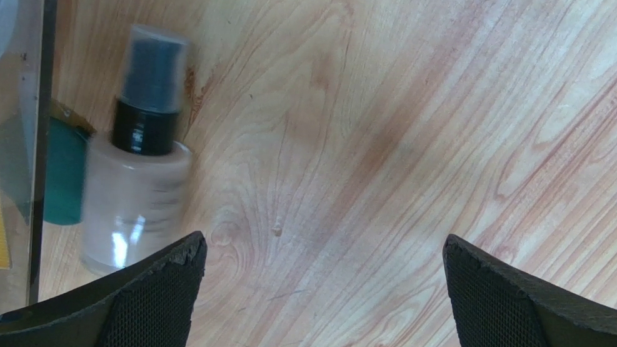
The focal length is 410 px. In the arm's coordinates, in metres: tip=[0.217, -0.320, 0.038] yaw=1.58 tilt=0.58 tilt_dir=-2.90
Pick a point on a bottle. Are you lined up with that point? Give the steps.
Bottle: at (137, 161)
Where the gripper would land: (334, 216)
Gap right in the image ≈ -0.077 m
Gap up in the image ≈ 0.026 m
Image right, in the arm's axes = (cos(yaw), sin(yaw)) = (cos(1.58), sin(1.58)) = (-0.009, 1.000)
Image up, in the arm's axes = (-sin(yaw), cos(yaw)) = (-1.000, -0.009)
Move = gap right × image right + gap up × image up = -0.077 × (-0.009, 1.000) + 0.026 × (-1.000, -0.009) = (-0.025, -0.077) m
New position = tip + move = (0.217, -0.320) + (-0.025, -0.077) = (0.192, -0.397) m
Length of the move = √((-0.025)² + (-0.077)²) = 0.081 m
Lined up (within 0.02 m)? 0.081 ≥ 0.02, so no
